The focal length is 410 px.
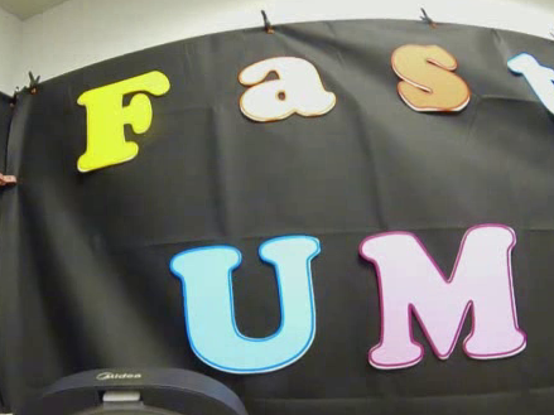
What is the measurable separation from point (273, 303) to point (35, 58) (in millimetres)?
1560

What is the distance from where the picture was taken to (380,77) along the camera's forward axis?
99.8cm

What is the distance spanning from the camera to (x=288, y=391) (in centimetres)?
75.8

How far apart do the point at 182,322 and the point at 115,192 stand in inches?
16.70

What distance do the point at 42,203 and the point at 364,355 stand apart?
95.2 cm

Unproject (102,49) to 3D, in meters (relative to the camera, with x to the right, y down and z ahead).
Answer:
(-0.586, -0.723, 1.343)

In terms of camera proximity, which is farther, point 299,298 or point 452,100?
point 452,100

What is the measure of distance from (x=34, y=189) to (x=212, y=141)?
551 mm

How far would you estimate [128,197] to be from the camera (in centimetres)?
97.8

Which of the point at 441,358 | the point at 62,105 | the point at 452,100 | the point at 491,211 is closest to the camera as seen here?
the point at 441,358

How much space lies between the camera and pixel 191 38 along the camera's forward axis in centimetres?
115.7

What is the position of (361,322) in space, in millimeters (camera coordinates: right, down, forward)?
(182, 254, 793)

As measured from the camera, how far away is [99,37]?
4.560ft

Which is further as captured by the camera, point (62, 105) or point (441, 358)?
point (62, 105)

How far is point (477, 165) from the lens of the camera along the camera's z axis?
2.877 feet

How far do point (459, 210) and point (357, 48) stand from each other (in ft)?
1.808

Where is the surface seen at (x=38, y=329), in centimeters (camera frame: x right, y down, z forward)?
(-61.7, 34.4, 86.9)

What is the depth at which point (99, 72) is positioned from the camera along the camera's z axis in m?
1.166

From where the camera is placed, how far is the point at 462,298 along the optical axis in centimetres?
77.5

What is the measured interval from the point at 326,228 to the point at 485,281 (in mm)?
374

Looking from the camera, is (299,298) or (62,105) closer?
(299,298)

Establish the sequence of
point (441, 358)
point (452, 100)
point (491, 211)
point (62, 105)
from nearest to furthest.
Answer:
point (441, 358) → point (491, 211) → point (452, 100) → point (62, 105)

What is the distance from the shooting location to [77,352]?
0.841m
